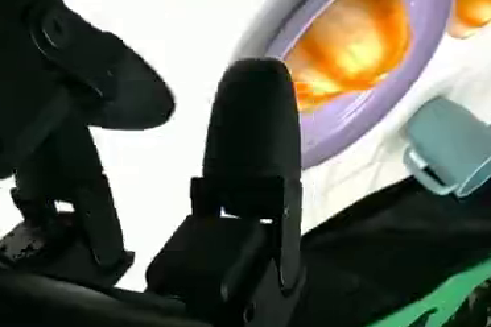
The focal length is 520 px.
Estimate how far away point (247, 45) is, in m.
0.328
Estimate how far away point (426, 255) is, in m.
1.053
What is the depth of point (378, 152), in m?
0.599
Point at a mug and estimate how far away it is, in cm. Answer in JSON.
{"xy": [463, 152], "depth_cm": 55.6}
